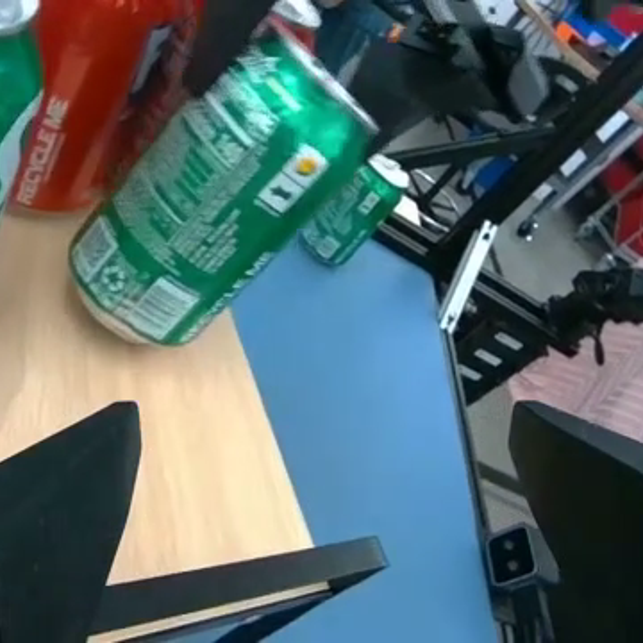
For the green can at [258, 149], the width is 2.3 inches.
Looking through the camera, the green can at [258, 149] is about 7.3 inches away.
